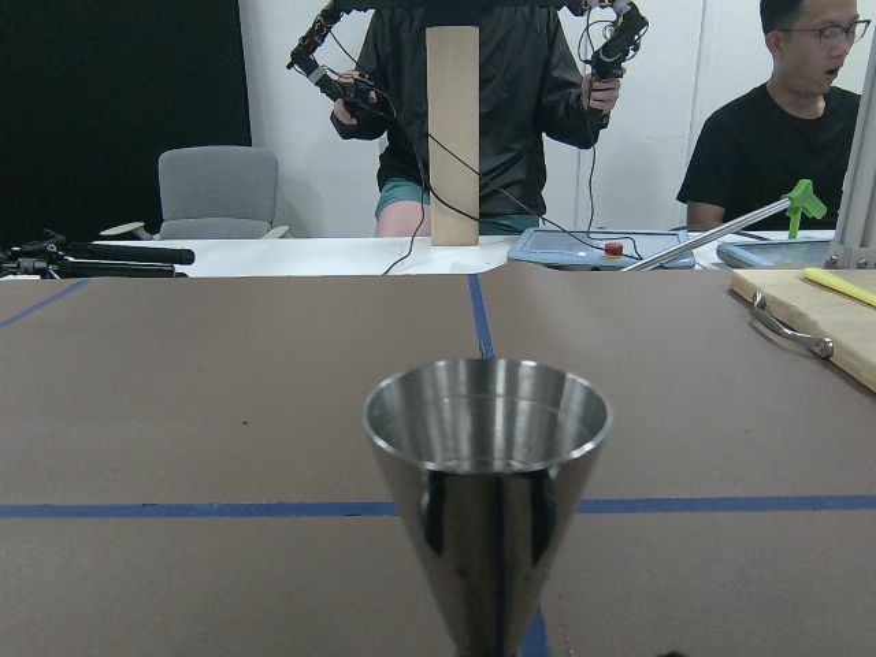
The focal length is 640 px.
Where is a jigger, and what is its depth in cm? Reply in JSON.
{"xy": [485, 444], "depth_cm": 14.7}
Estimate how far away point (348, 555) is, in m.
0.26
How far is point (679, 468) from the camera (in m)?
0.31
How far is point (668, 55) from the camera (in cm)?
235.6
